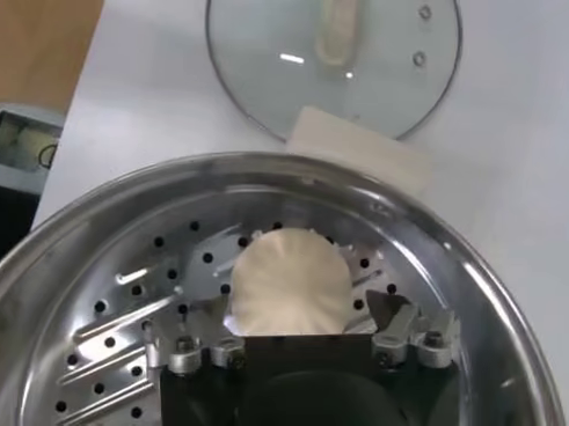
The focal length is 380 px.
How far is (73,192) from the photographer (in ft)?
1.31

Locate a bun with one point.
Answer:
(289, 280)

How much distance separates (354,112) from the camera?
1.380 ft

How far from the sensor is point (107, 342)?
0.784 ft

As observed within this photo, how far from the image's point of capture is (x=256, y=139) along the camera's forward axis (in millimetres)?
413

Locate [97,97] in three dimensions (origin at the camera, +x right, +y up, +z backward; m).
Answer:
(-0.200, 0.123, -0.410)

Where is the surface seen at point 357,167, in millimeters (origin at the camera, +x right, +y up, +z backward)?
(37, 23, -194)

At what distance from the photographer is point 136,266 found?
0.804 ft

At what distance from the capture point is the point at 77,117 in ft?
1.33

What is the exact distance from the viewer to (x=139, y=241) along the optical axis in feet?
0.81

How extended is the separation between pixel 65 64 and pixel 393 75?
115.7cm

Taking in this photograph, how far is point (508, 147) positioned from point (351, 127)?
1.031ft

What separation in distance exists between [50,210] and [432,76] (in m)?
0.43

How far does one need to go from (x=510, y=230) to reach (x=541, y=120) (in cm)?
13.1

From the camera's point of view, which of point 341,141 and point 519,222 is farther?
point 519,222

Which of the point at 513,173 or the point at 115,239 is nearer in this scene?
the point at 115,239

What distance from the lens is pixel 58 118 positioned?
937 millimetres
